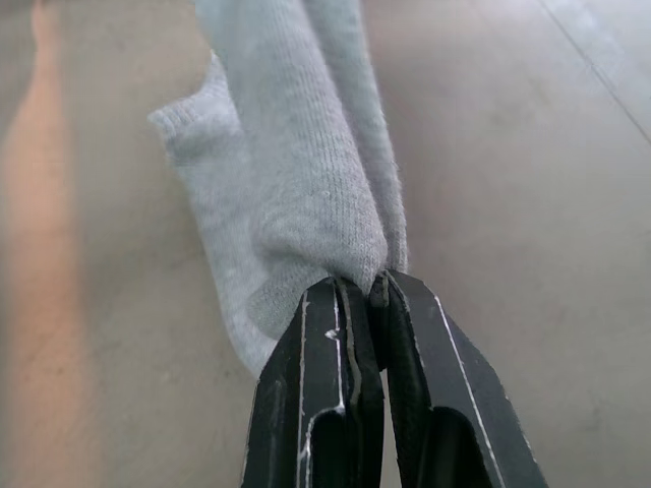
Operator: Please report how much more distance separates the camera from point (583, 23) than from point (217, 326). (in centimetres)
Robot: The gap is 5.0 cm.
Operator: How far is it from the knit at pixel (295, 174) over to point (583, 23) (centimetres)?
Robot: It comes to 22.1 cm.
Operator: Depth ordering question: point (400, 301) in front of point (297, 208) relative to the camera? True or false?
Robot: true
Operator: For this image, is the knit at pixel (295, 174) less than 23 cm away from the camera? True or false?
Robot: true
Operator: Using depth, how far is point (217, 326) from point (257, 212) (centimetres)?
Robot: 8.2 cm or so.
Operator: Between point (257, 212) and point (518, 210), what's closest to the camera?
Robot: Closer: point (257, 212)
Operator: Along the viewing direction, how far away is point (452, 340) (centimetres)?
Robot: It's 6.7 cm away.
